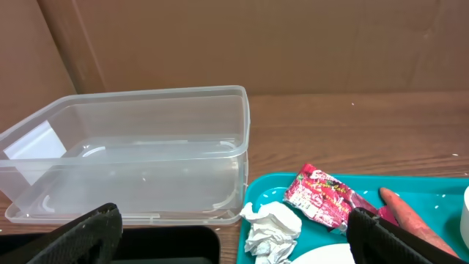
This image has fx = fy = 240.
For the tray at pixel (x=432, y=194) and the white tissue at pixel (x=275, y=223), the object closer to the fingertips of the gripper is the white tissue.
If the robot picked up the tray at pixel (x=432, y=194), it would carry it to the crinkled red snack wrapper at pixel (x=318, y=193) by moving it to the left in the frame.
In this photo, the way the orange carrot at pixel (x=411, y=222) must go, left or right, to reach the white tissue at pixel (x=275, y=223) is left.
